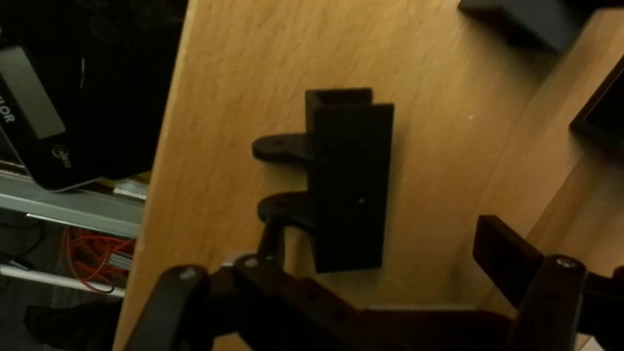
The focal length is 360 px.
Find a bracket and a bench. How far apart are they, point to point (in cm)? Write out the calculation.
Bracket: at (351, 185), depth ~ 14.9 cm
Bench: at (234, 97), depth ~ 16.3 cm
Offset in the image plane ~ 6.5 cm
Depth offset = 16.3 - 14.9 = 1.4 cm
Total distance = sqrt(offset in the image plane**2 + depth offset**2) = sqrt(6.5**2 + 1.4**2) = 6.6 cm
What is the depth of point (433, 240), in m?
0.21
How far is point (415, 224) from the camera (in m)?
0.20
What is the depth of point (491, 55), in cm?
16.8
